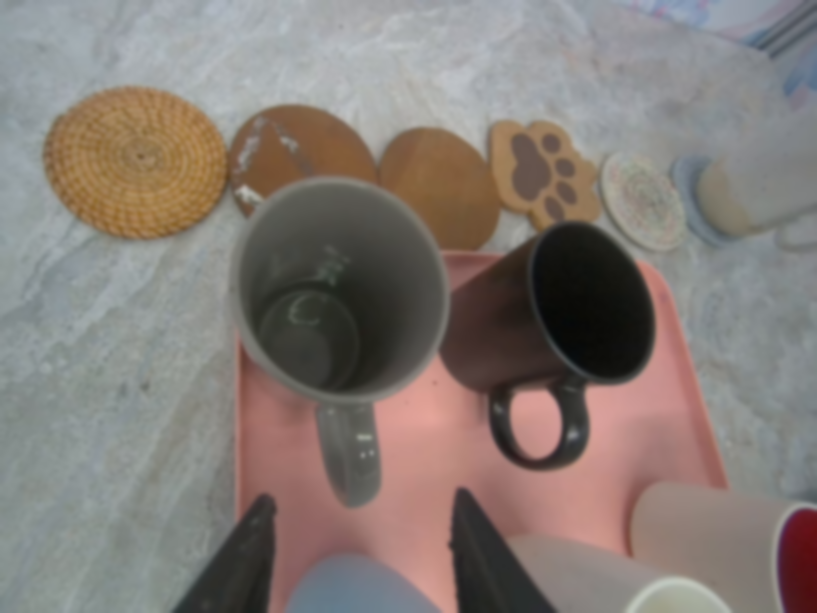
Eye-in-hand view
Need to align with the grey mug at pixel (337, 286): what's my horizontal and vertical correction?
1.1 cm left, then 0.5 cm up
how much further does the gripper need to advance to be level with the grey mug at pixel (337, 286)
14.0 cm
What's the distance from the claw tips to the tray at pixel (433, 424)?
15.4 cm
